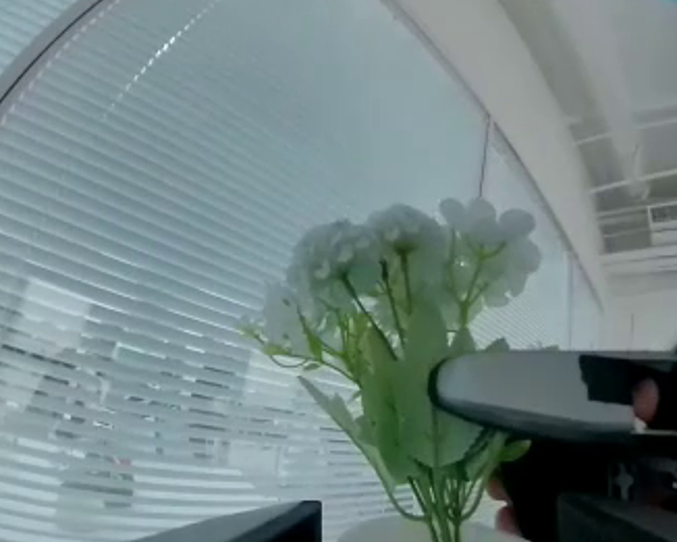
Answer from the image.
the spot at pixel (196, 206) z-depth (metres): 0.541
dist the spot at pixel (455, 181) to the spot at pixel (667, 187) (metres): 2.572
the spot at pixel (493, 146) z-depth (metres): 1.217
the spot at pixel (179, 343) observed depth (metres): 0.476
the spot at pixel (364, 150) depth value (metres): 0.783
